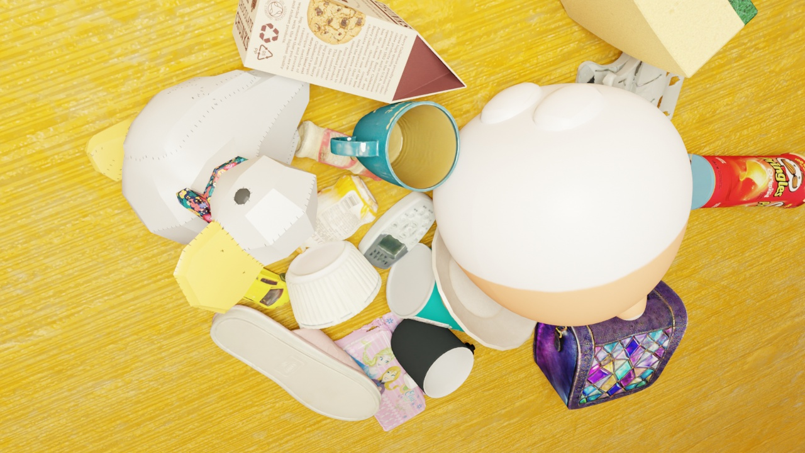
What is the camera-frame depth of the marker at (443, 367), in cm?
89.6
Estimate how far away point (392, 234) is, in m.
0.722
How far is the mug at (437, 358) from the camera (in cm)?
82.2
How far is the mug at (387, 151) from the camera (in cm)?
57.7
